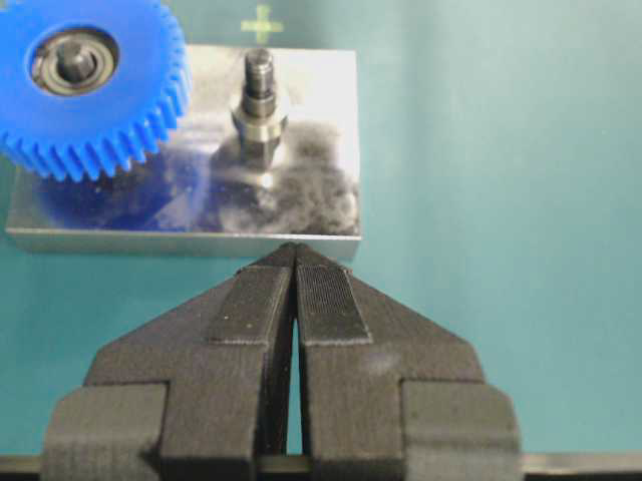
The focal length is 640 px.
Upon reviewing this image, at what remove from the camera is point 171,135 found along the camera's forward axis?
292 mm

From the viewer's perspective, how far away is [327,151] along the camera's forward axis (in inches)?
11.56

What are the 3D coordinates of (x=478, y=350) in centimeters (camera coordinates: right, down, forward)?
(7.4, 5.0, 28.0)

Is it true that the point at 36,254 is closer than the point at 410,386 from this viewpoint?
No

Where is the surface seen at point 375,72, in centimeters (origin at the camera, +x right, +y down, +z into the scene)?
(3.5, -8.8, 34.0)

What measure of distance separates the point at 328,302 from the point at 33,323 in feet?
0.671

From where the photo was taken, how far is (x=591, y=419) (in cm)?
27.0

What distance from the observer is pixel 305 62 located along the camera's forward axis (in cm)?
31.4

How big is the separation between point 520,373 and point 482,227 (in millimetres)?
70

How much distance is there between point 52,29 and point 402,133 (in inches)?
6.65

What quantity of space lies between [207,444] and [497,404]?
0.118 feet

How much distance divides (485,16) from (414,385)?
32.5cm

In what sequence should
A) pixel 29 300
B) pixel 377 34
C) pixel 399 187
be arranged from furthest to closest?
pixel 377 34, pixel 399 187, pixel 29 300

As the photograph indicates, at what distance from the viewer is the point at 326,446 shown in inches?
2.99

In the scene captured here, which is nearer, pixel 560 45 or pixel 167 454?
pixel 167 454

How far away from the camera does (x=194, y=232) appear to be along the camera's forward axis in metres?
0.273

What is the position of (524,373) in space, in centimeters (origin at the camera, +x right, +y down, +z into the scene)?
(9.3, 5.9, 27.7)

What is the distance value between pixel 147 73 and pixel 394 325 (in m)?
0.176

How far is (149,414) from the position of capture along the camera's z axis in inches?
3.13

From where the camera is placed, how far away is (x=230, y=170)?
0.286 m

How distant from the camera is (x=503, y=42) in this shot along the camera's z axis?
354 mm

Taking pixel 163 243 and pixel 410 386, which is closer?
pixel 410 386

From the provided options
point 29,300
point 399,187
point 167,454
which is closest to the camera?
point 167,454
